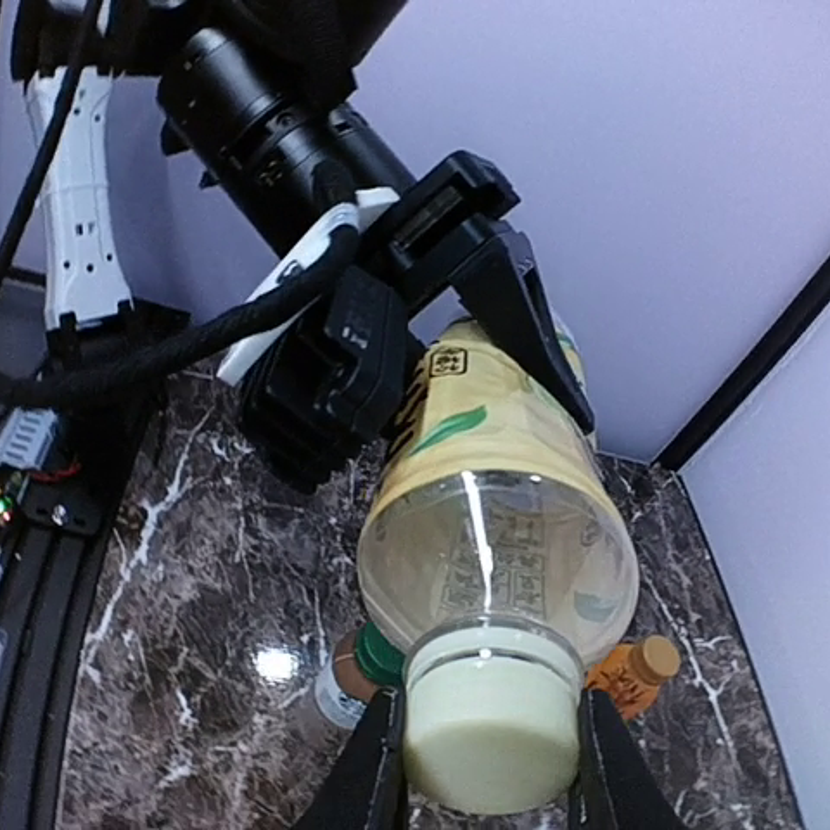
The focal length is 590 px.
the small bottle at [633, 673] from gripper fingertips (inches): 15.5
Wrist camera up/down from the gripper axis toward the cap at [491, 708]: up
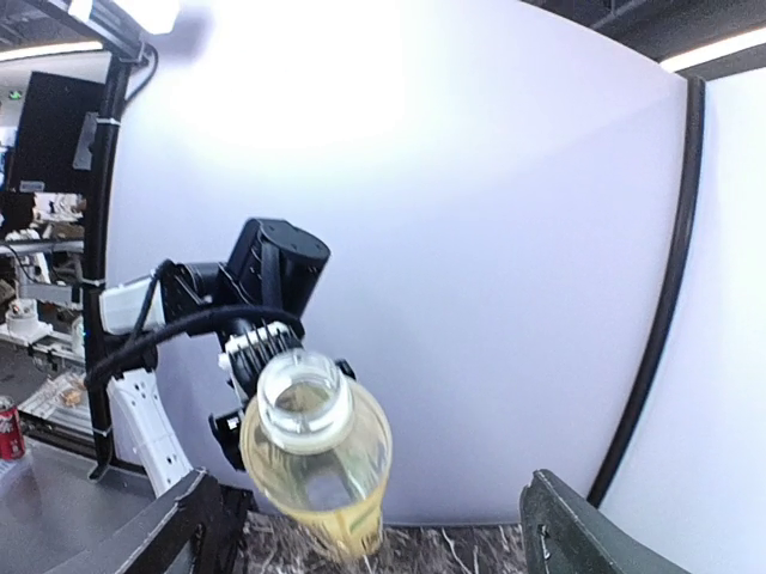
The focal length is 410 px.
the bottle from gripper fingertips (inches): 1.2
